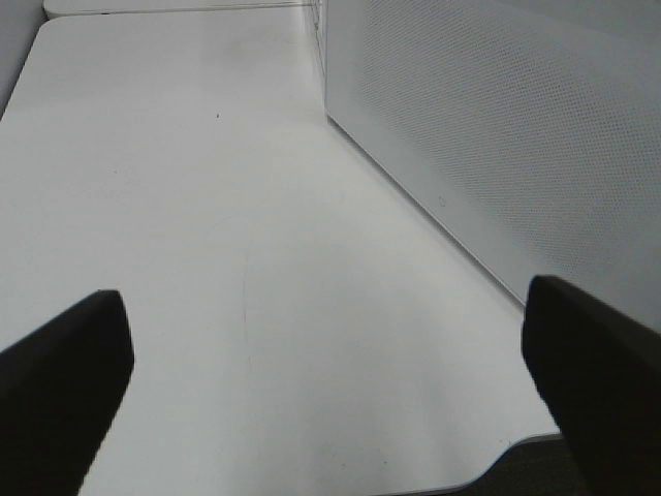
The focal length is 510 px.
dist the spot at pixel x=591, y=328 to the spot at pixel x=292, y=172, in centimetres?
42.0 centimetres
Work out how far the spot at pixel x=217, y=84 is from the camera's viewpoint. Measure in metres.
0.584 metres
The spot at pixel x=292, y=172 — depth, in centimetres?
50.1 centimetres
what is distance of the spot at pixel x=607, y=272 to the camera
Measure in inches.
12.5 inches
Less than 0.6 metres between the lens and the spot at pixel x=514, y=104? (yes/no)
Yes
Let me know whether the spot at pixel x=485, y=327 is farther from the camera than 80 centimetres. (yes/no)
No
